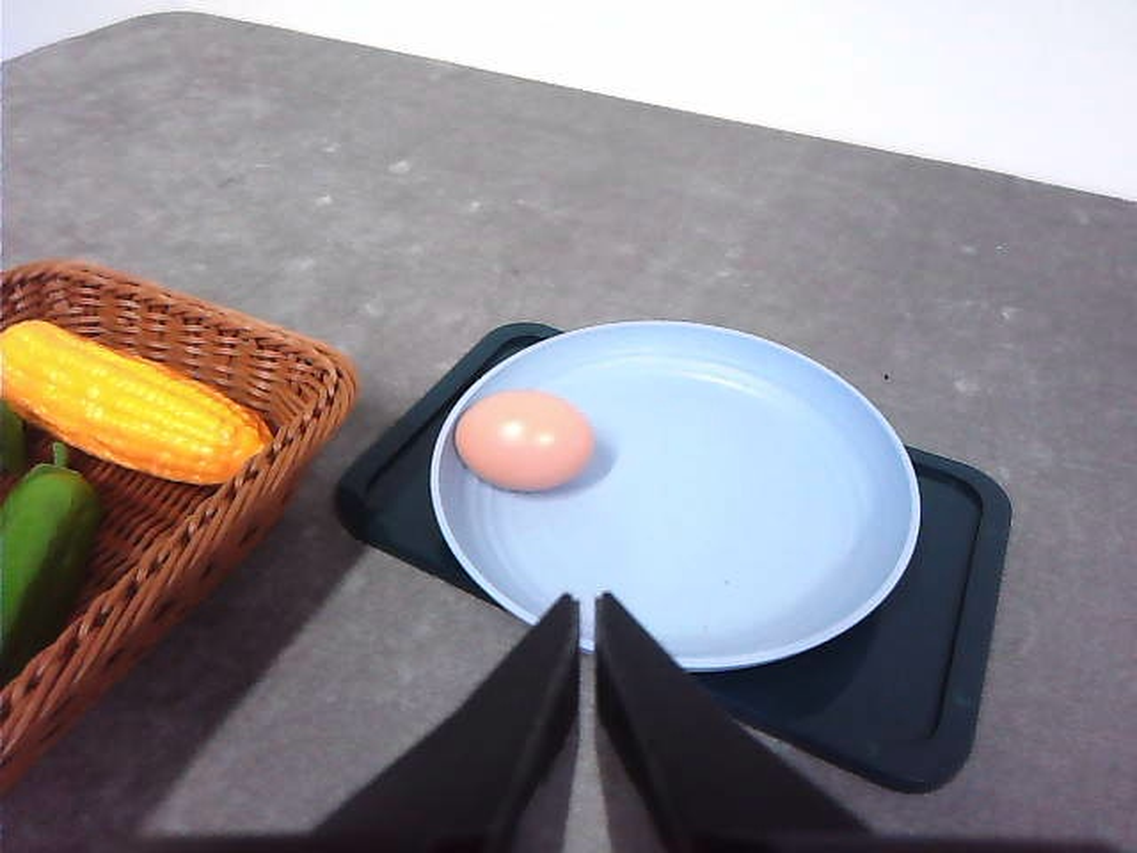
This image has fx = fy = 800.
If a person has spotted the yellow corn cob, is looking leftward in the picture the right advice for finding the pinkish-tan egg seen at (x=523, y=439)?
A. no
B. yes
A
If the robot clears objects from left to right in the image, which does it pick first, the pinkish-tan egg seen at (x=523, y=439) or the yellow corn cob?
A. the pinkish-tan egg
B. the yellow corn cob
B
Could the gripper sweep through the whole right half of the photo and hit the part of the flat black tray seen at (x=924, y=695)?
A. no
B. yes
B
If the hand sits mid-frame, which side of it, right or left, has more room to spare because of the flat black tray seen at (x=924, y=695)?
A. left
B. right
A
